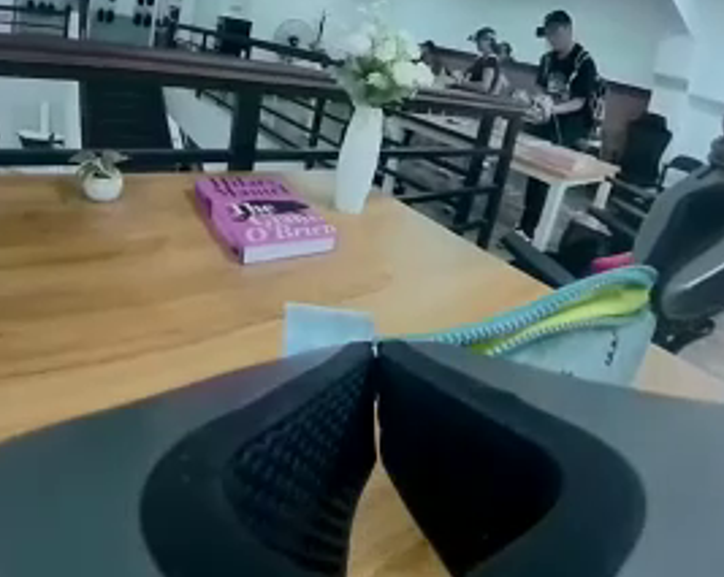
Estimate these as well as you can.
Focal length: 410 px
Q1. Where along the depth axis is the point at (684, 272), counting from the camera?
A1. 7.2 inches, roughly.

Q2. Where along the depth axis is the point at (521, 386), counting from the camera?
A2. 3.5 inches, roughly.

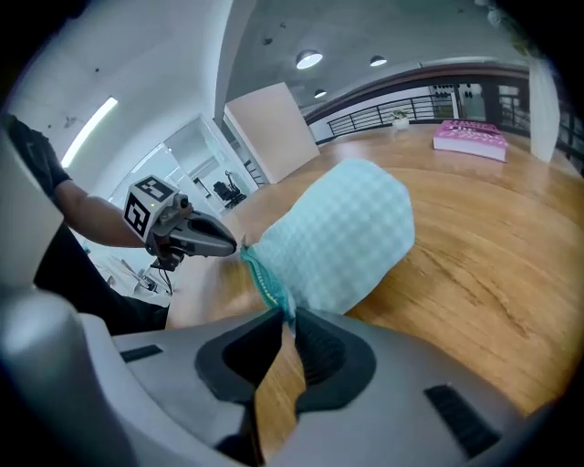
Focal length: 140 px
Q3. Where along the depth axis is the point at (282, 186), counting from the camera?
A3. 16.4 inches, roughly.

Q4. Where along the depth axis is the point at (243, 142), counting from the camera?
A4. 16.0 inches, roughly.

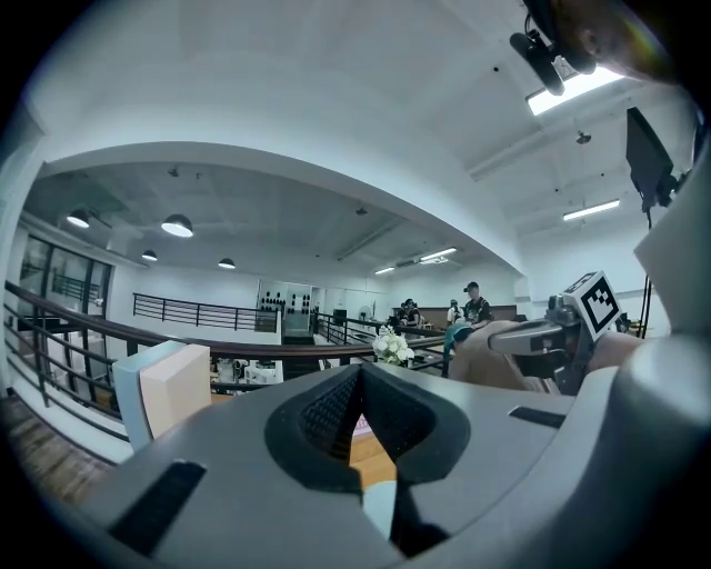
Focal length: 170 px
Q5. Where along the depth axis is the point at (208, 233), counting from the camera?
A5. 156.7 inches, roughly.

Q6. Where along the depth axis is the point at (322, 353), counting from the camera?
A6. 35.2 inches, roughly.

